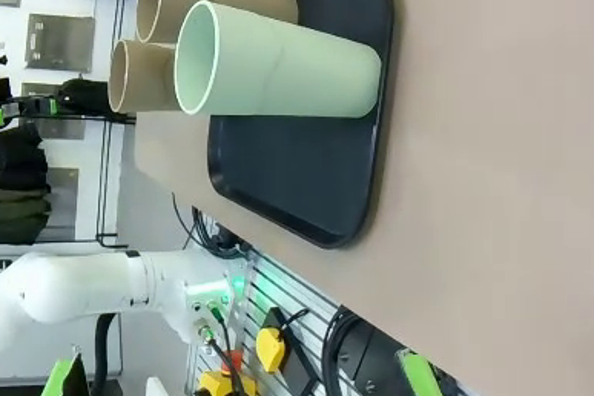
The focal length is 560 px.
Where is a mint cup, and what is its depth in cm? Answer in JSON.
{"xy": [244, 62], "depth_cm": 38.2}
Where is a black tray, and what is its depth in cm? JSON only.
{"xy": [303, 172], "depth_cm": 56.5}
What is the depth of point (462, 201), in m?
0.38
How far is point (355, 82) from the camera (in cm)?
43.5
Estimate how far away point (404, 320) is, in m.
0.43
